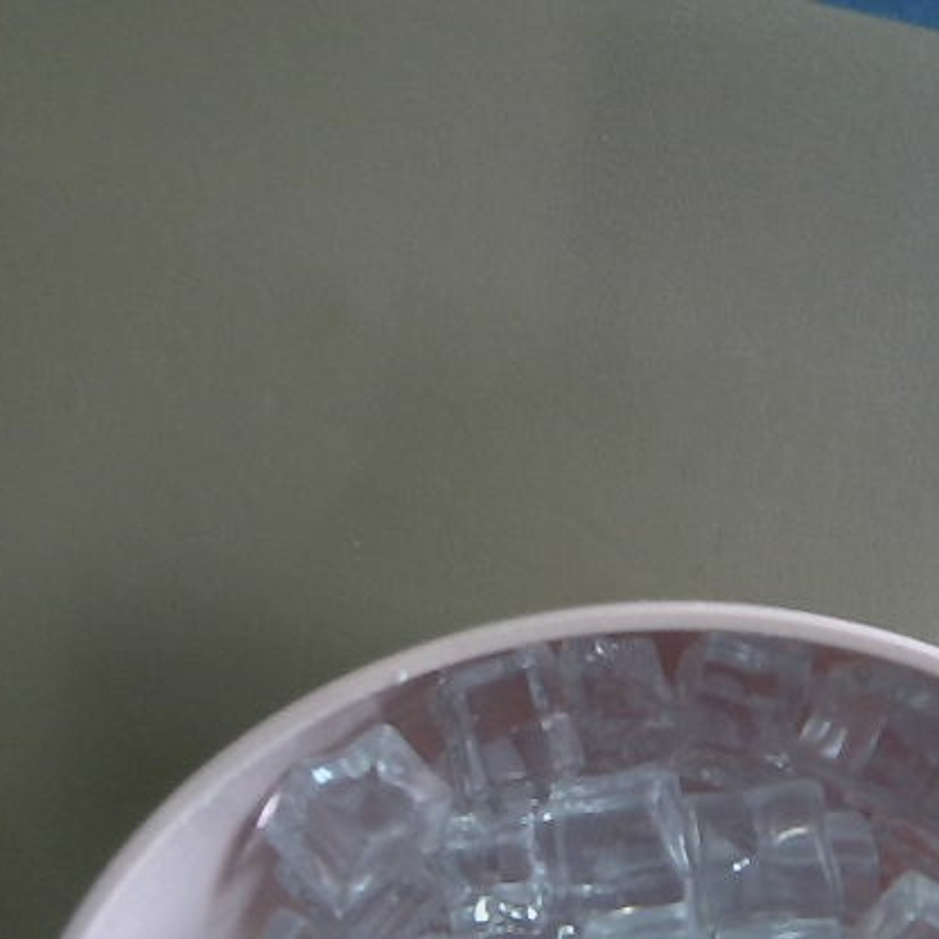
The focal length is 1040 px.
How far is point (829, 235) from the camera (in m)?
0.227
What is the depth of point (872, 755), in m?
0.174
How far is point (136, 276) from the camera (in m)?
0.234
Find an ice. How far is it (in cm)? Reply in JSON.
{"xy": [362, 806], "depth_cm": 18.6}
